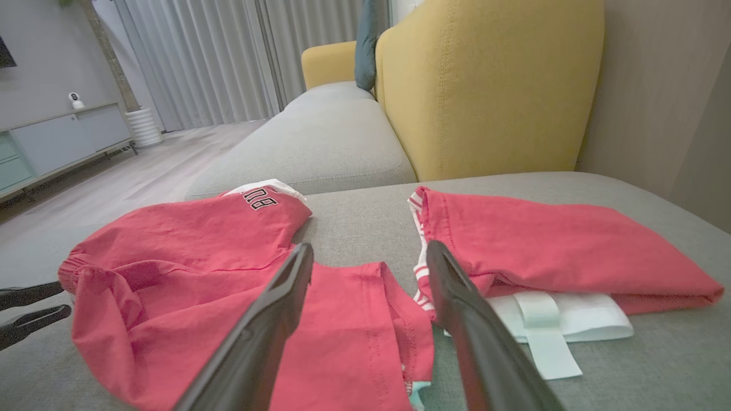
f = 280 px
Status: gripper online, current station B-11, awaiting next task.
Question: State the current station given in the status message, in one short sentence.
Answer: The current station is B-11.

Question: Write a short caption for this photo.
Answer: Red clothes on a grey sofa

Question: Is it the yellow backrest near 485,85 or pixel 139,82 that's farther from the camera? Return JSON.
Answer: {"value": "pixel 139,82"}

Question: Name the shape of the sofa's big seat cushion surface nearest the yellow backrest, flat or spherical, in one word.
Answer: Flat

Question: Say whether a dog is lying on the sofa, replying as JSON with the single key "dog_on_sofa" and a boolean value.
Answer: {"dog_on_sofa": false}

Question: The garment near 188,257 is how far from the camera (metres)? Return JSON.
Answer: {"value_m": 0.27}

